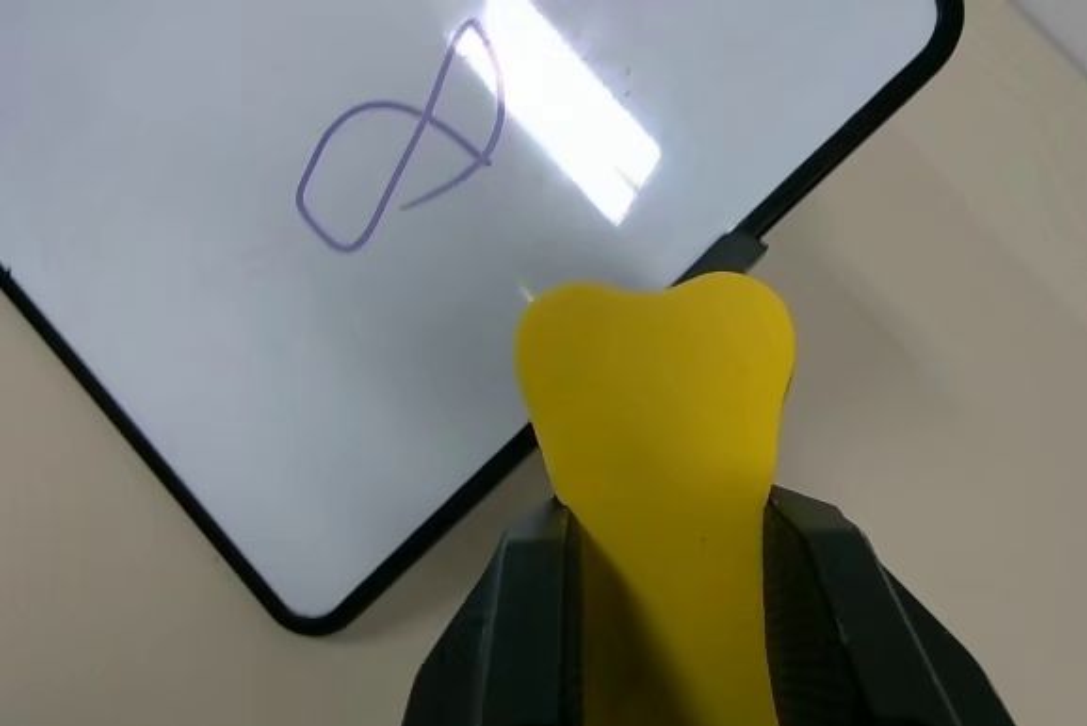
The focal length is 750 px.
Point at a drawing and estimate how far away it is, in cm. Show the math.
Position in the image: (424, 117)
Opposite edges: (305, 221), (500, 76)
Size in the image = sqrt((500 - 305)**2 + (221 - 76)**2) = 243 px
Physical size ~ 5.5 cm
Depth = focal length * physical size / size in the image = 750 * 5.5 / 243 = 17.0 cm
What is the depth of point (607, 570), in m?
0.09
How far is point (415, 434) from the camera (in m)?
0.17
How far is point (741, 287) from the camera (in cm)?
9.3
